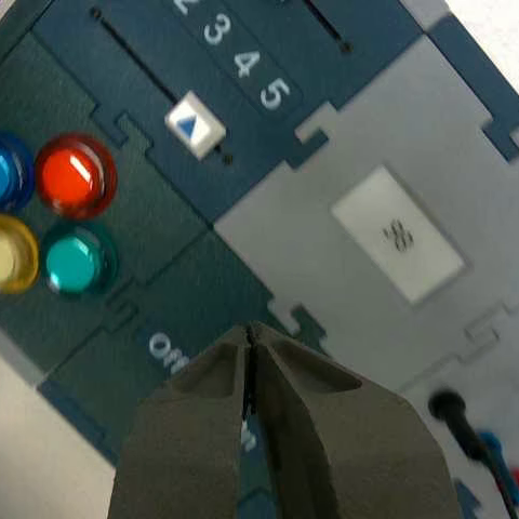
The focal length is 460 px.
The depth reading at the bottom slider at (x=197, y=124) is 6 in.
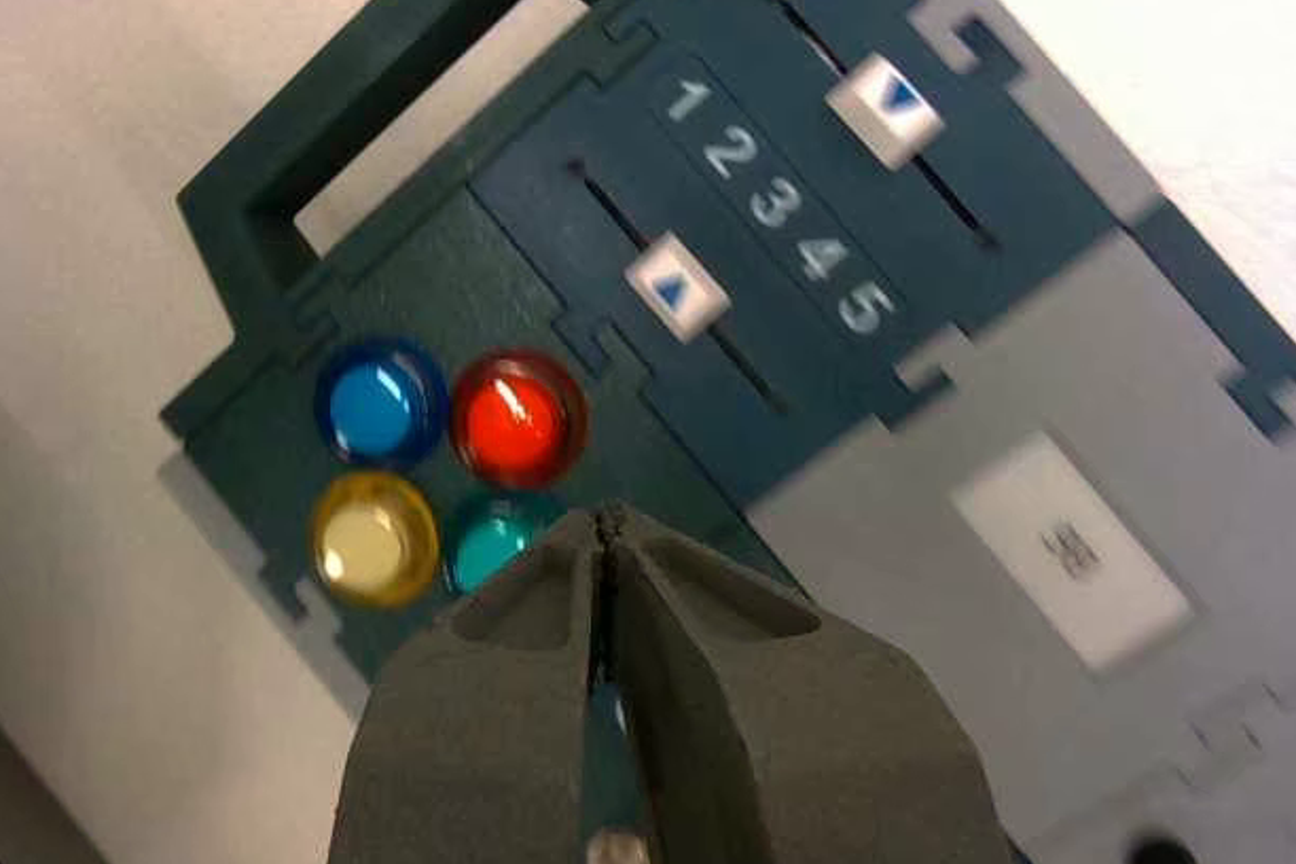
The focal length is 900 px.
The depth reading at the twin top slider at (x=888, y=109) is 7 in.
